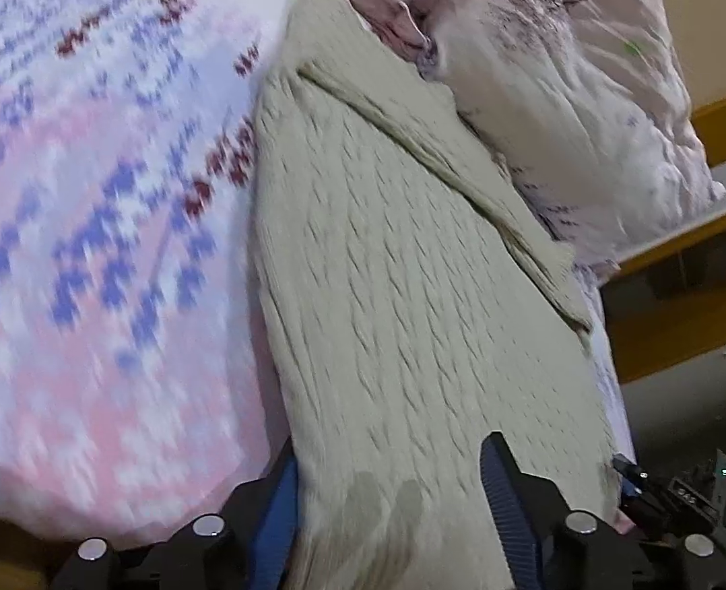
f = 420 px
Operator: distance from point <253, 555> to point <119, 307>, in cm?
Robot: Approximately 6.8 centimetres
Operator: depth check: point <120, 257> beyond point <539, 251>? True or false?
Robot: False
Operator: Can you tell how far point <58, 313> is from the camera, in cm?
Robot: Approximately 8.1 centimetres
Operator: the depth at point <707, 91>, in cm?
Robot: Approximately 47.0 centimetres
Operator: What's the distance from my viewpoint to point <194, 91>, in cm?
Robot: Approximately 14.6 centimetres
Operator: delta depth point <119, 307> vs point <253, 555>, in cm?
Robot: Approximately 2.7 centimetres
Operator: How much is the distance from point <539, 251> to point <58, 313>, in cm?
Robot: Approximately 41.4 centimetres
